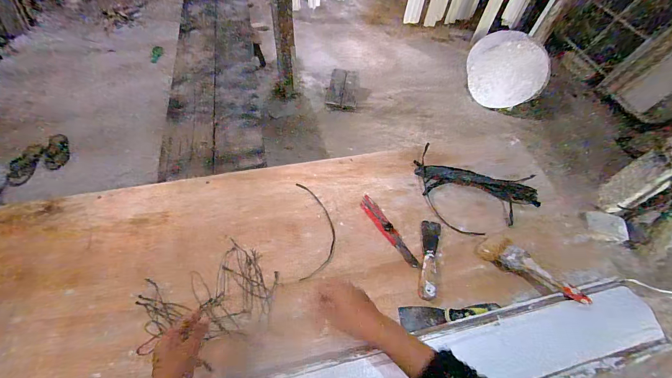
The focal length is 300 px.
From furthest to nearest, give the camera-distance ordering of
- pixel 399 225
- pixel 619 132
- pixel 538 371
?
pixel 619 132 > pixel 399 225 > pixel 538 371

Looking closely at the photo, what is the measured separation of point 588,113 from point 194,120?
2.107 meters

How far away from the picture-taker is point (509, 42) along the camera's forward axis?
2029 mm

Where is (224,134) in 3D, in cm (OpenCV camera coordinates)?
(-42.1, -20.4, 114.4)

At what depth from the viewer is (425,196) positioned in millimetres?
729

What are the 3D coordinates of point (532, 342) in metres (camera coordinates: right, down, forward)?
(0.333, 0.260, 0.513)

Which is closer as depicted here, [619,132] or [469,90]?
[619,132]

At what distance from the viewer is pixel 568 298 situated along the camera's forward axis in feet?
1.809

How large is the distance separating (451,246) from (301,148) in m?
1.350

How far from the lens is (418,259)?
631 millimetres

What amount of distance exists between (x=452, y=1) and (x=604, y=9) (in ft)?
3.247

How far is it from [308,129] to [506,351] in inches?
62.43

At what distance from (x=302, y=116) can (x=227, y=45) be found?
603mm

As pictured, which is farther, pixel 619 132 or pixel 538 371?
pixel 619 132

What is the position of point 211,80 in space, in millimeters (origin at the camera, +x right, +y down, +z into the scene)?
(-552, -478, 1340)

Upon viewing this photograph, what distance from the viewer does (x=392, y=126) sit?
1.888 m

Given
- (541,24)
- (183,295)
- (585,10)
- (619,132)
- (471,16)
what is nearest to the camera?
(183,295)

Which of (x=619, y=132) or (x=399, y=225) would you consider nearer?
(x=399, y=225)

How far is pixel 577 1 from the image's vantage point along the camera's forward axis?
1.808 metres

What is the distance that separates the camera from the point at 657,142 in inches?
52.89

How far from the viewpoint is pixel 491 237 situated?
0.675 m

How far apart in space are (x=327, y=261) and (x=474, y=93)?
2116 millimetres

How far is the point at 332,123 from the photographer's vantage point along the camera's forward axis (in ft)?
6.117
